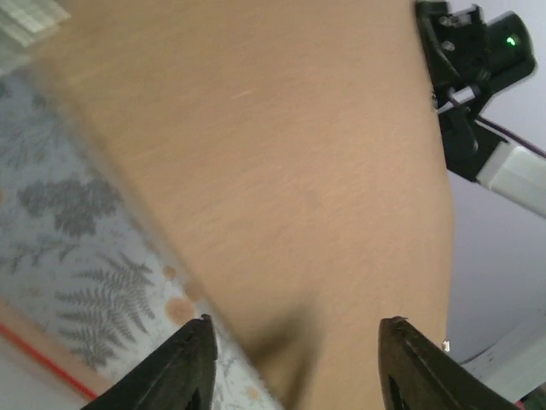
I'm trying to tell which is farther from the camera, the spot at pixel (489, 138) or the spot at pixel (545, 254). Answer: The spot at pixel (545, 254)
Tell me the distance from the viewpoint to the spot at pixel (405, 355). Answer: 71 mm
camera to the spot at pixel (51, 386) distance pls Answer: 312 mm
Find which of the spot at pixel (416, 375) and the spot at pixel (483, 103) lies farther from the camera. Answer: The spot at pixel (483, 103)
